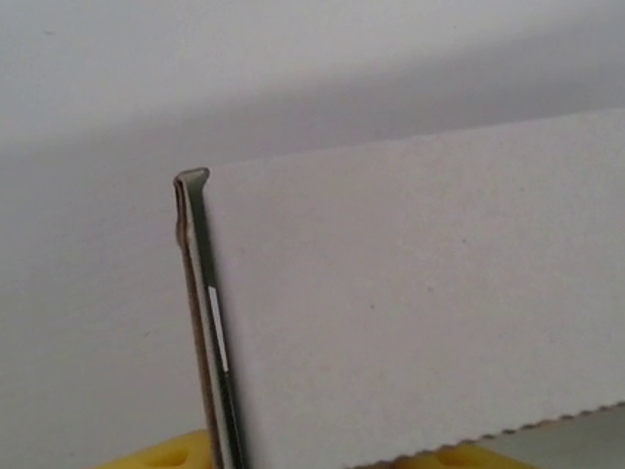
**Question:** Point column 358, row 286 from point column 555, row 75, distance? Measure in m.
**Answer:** 0.182 m

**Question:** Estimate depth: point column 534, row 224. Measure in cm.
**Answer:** 7.1 cm

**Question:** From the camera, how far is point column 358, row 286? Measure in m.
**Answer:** 0.066 m

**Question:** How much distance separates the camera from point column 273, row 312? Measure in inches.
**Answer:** 2.5 in

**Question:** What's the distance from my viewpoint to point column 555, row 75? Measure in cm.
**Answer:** 21.3 cm

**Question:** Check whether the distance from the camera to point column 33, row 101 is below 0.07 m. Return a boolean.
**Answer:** false

